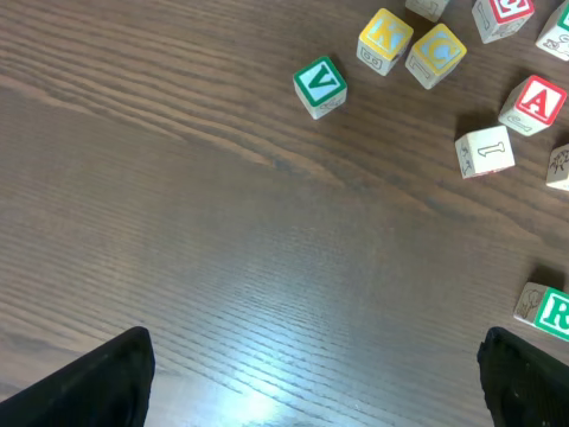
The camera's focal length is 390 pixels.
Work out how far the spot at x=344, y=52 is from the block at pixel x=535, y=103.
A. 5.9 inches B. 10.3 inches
A
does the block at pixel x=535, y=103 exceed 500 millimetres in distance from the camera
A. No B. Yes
A
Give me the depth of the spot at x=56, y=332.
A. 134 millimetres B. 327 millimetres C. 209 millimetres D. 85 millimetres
B
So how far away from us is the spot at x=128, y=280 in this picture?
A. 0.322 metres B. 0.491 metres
A
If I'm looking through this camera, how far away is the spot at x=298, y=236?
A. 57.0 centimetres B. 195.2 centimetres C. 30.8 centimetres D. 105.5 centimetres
C
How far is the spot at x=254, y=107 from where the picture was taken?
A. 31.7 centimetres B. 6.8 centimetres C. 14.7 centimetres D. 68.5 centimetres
A
